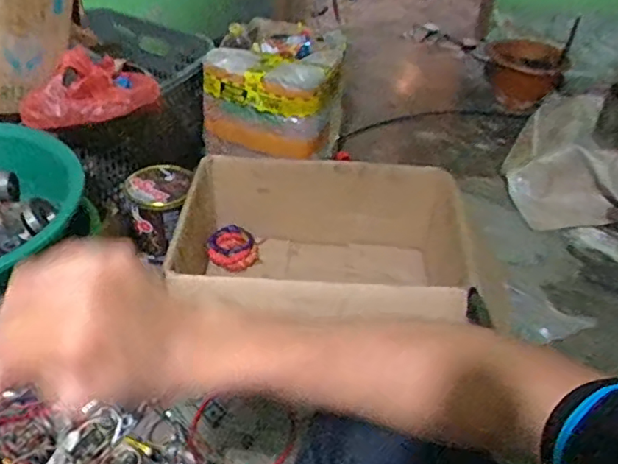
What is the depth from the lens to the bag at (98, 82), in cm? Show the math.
Edge pixels: (19, 108), (160, 88)
Real size across the line of sight ≈ 25.3 cm
Size in the image = √((160 − 19)² + (108 − 88)²) = 142 px
Focal length ≈ 570 px
Depth = focal length × real size / size in the image = 570 × 25.3 / 142 = 101.6 cm
